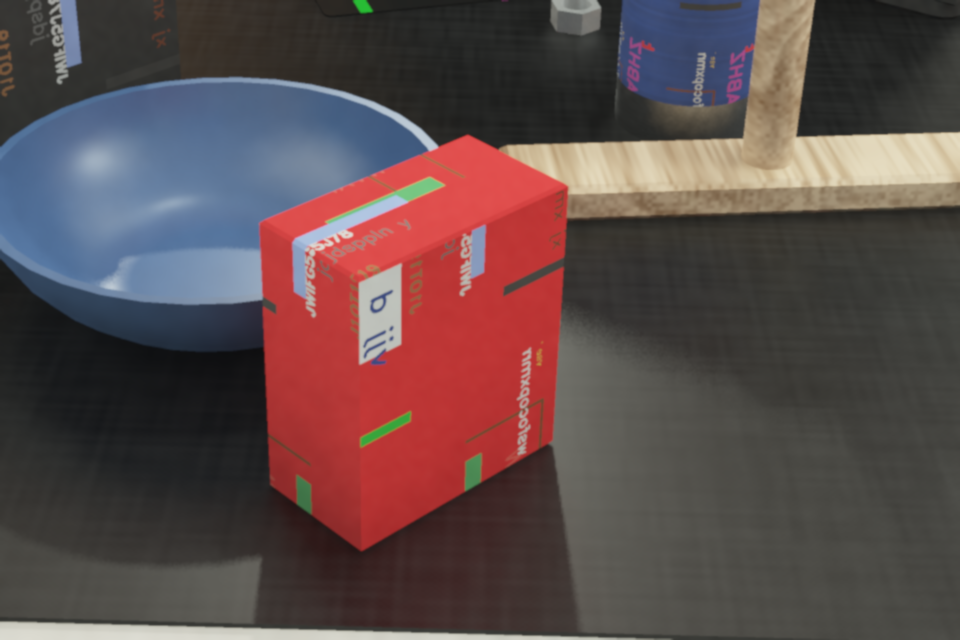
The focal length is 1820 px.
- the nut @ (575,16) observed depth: 650 mm
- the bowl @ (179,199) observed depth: 529 mm
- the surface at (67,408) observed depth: 454 mm
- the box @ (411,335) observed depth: 390 mm
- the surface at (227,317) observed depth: 437 mm
